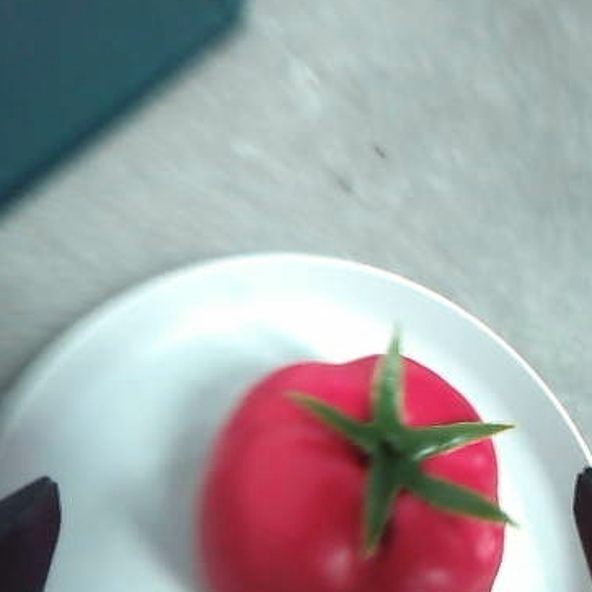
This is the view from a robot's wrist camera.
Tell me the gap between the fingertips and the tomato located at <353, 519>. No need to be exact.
4 centimeters
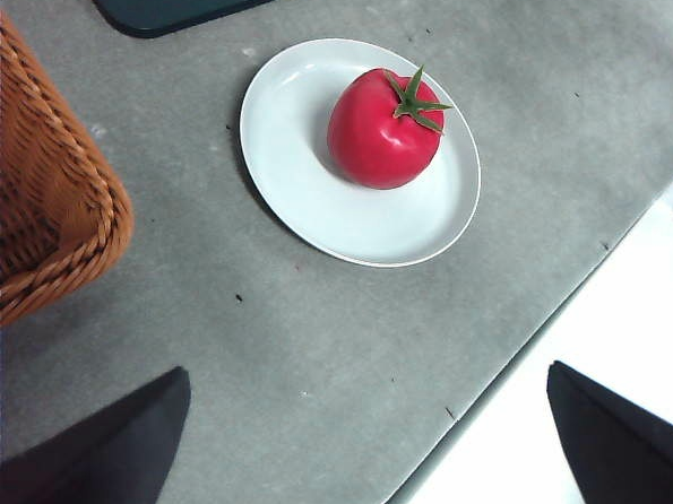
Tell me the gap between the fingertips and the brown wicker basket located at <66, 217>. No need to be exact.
22 centimeters
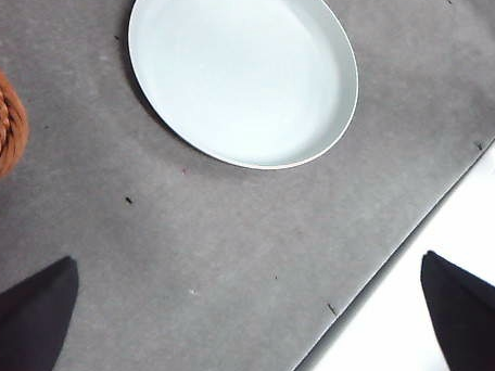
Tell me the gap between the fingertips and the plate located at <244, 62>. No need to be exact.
29 centimeters
